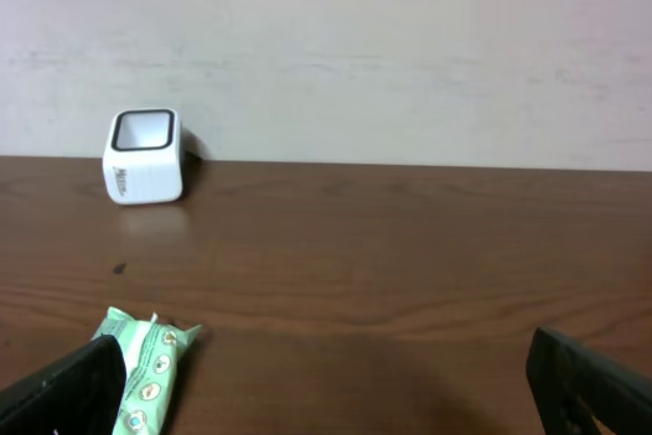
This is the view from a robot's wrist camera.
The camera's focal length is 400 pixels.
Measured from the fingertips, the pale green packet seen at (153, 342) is 0.21 m away.
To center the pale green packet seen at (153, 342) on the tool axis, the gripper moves 0.11 m to the left and 0.11 m down.
